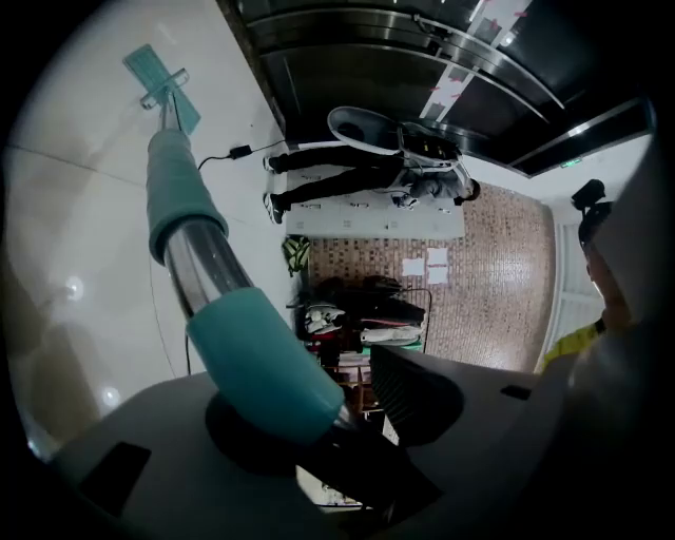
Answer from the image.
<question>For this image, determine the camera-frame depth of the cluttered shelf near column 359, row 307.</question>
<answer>1.39 meters</answer>
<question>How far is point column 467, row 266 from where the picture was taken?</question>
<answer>1.51 meters</answer>
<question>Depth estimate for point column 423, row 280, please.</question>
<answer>1.55 meters</answer>
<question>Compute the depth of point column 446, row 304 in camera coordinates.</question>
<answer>1.57 meters</answer>
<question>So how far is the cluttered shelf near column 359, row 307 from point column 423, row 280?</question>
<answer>0.76 meters</answer>
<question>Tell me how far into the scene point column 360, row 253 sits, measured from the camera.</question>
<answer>1.55 meters</answer>
